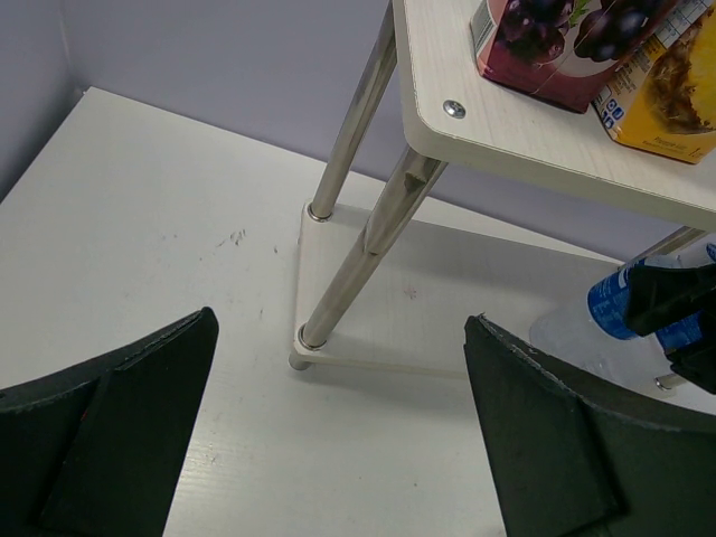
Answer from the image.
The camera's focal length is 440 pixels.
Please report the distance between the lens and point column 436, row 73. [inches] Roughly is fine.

9

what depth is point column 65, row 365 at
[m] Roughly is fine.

0.41

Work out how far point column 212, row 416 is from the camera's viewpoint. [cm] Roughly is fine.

43

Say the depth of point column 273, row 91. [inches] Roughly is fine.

22

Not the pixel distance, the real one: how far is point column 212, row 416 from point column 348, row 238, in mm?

238

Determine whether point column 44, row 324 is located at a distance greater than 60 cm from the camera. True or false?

false

